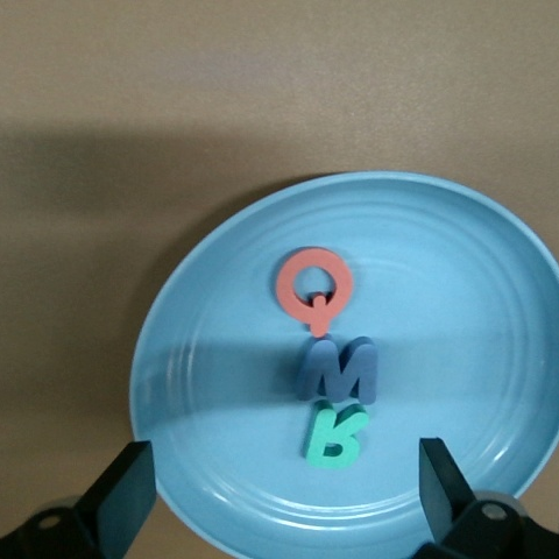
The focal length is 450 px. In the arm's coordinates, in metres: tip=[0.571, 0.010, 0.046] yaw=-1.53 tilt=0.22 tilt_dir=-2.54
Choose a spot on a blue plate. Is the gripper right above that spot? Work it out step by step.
Blue plate: pixel (462, 302)
Going straight down, the gripper lands at: (280, 381)
Error right in the picture ~ 0.084 m
Error up in the picture ~ 0.034 m
Picture right, in the arm's axes = (cos(yaw), sin(yaw)) = (cos(-1.53), sin(-1.53)) = (0.041, -0.999)
Picture up, in the arm's axes = (-sin(yaw), cos(yaw)) = (0.999, 0.041)
Move = error right * picture right + error up * picture up = 0.084 * (0.041, -0.999) + 0.034 * (0.999, 0.041) = (0.037, -0.083) m
New position = tip + move = (0.571, 0.010) + (0.037, -0.083) = (0.608, -0.073) m
Length of the move = sqrt(0.037**2 + (-0.083)**2) = 0.091 m
Lined up (within 0.02 m)? 0.091 >= 0.02, so no
